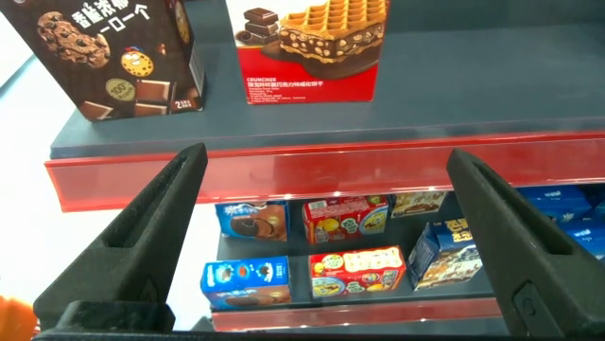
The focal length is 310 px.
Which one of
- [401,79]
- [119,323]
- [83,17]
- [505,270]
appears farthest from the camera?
[401,79]

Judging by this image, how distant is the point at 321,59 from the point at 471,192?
124 mm

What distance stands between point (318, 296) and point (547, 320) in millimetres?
436

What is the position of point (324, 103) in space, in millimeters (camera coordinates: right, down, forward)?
(16, -51, 220)

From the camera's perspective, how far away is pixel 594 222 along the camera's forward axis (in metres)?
0.442

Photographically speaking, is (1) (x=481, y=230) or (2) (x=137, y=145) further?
(2) (x=137, y=145)

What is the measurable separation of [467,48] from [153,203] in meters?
0.282

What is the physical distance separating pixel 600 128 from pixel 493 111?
7.2 centimetres

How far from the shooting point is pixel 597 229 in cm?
42.3

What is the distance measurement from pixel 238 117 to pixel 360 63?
9.0cm

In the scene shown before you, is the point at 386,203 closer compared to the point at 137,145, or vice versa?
the point at 137,145

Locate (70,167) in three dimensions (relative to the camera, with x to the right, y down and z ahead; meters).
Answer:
(-0.152, -0.005, 0.199)

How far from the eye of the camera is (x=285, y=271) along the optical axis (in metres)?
0.444

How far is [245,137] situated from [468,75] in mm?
181

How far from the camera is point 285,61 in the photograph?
0.630 ft

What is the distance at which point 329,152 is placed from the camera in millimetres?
200

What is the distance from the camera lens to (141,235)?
0.082 metres

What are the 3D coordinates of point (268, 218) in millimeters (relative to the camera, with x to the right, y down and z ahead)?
(-56, 73, 518)

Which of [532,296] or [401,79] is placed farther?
[401,79]

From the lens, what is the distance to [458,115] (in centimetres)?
21.1

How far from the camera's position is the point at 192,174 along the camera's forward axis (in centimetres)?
11.3

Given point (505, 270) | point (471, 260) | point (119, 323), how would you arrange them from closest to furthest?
point (119, 323)
point (505, 270)
point (471, 260)

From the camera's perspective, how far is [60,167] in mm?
199
